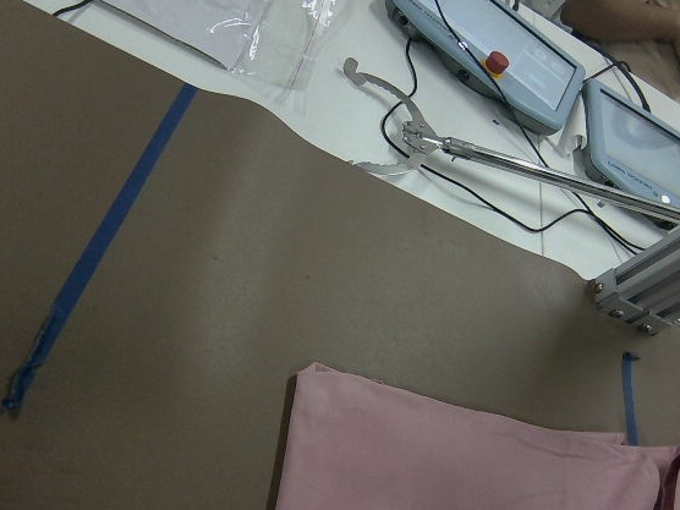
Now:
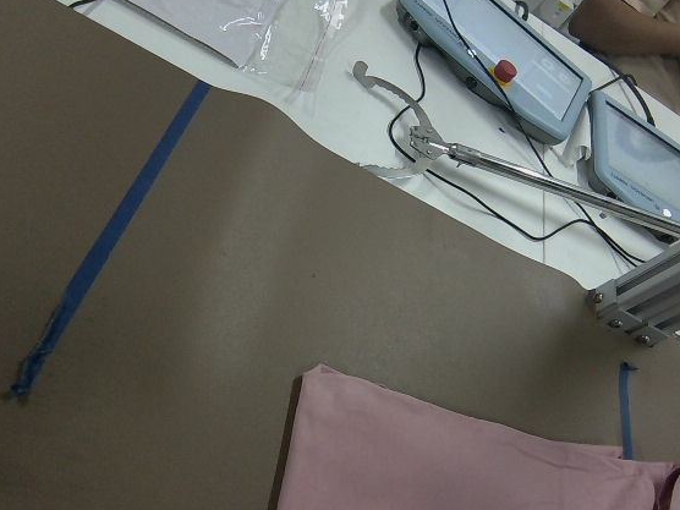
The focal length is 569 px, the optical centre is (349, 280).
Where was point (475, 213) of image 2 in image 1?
[470, 207]
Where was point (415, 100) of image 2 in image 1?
[407, 96]
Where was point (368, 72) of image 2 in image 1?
[359, 69]
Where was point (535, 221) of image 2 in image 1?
[532, 213]
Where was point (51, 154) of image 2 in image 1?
[37, 164]
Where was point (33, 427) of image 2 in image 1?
[26, 442]
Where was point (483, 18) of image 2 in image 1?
[473, 10]
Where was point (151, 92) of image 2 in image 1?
[136, 97]
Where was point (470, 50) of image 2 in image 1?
[461, 43]
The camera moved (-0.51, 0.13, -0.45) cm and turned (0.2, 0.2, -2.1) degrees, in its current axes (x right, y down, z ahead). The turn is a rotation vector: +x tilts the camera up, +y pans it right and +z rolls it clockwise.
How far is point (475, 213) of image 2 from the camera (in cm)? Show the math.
Same point in image 1: (470, 207)
Lens distortion: small
Without the rotation = (470, 207) rotated by (-0.2, -0.2, 2.1) degrees = (470, 214)
Parallax in x = 470 - 475 = -5 px, too small to triangulate
Depth ≈ 65.9 cm
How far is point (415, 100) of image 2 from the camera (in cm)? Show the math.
Same point in image 1: (407, 96)
Lens distortion: small
Without the rotation = (407, 96) rotated by (-0.2, -0.2, 2.1) degrees = (412, 100)
Parallax in x = 412 - 415 = -3 px, too small to triangulate
Depth ≈ 70.7 cm
